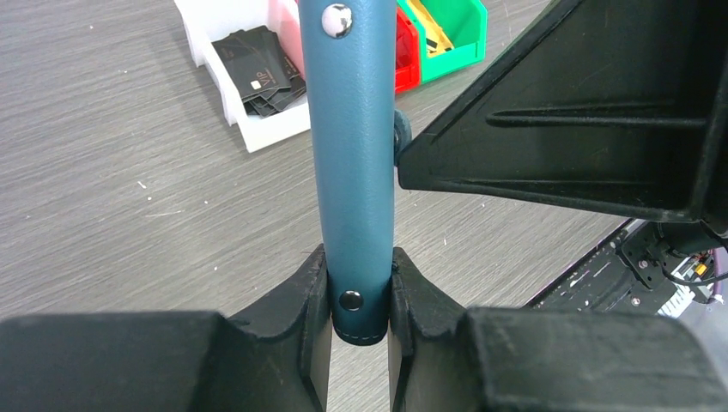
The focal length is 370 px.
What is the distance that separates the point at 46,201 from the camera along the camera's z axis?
0.358 metres

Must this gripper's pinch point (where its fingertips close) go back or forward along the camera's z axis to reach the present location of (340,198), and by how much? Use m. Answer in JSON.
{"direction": "back", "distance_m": 0.055}

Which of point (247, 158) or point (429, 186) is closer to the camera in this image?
point (429, 186)

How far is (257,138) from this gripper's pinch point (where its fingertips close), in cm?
28.5

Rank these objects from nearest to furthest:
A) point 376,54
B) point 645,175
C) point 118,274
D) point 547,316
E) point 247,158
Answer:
1. point 547,316
2. point 376,54
3. point 645,175
4. point 118,274
5. point 247,158

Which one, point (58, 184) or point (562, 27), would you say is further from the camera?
point (58, 184)

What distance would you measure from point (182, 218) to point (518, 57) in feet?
1.218

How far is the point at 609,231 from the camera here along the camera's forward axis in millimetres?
520

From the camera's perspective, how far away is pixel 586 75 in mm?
95

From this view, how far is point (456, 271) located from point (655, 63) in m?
0.370

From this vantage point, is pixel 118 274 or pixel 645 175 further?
pixel 118 274

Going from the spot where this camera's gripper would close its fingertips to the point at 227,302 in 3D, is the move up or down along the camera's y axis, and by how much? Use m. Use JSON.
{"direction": "down", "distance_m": 0.076}

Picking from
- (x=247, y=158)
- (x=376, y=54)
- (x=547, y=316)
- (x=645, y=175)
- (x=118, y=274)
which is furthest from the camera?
(x=247, y=158)

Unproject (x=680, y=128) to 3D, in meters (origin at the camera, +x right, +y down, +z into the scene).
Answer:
(0.078, -0.020, 0.090)

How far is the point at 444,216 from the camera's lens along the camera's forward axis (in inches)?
18.19

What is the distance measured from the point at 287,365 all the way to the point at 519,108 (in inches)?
3.50

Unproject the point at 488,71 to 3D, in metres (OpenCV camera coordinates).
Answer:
(0.034, -0.038, 0.102)

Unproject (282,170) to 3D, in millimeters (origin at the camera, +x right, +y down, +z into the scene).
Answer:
(-94, -44, 430)

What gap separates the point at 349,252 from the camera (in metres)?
0.102

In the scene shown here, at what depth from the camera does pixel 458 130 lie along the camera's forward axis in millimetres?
111

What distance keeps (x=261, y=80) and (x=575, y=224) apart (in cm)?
45.5

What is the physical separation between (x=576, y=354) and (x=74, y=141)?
483mm

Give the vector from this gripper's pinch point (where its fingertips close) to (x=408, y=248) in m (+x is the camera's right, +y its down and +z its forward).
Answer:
(0.055, 0.029, 0.286)

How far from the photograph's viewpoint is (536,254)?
1.564 ft

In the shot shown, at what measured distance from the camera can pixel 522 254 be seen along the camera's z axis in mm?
472

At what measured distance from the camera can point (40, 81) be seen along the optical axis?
396mm

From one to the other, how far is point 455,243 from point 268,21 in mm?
367
